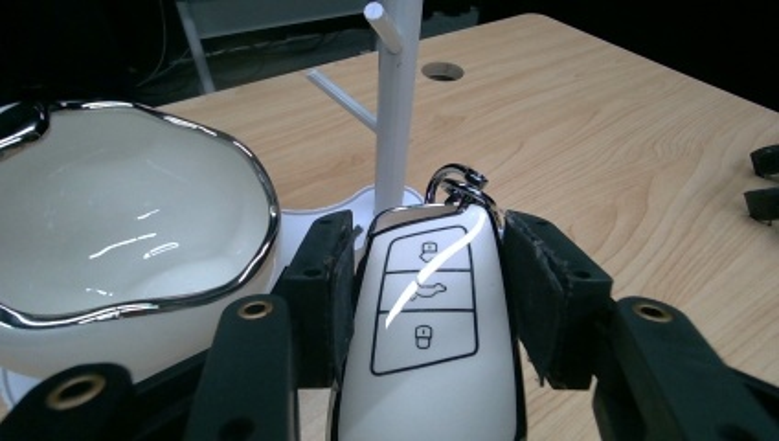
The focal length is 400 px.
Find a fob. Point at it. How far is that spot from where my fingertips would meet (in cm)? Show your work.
Where the fingertips would meet: pixel (423, 247), depth ≈ 11.4 cm
Fob: pixel (430, 383), depth ≈ 7.8 cm
Ahead = object depth - fingertip depth = 7.8 - 11.4 = -3.6 cm
Right of the fingertips ≈ -0.2 cm
Down from the fingertips ≈ 2.4 cm
Straight-line distance = √(ahead² + right² + down²) = √((-3.6)² + (-0.2)² + 2.4²) = 4.3 cm
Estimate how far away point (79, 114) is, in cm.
18.3
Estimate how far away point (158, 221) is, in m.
0.229
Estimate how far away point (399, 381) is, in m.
0.079
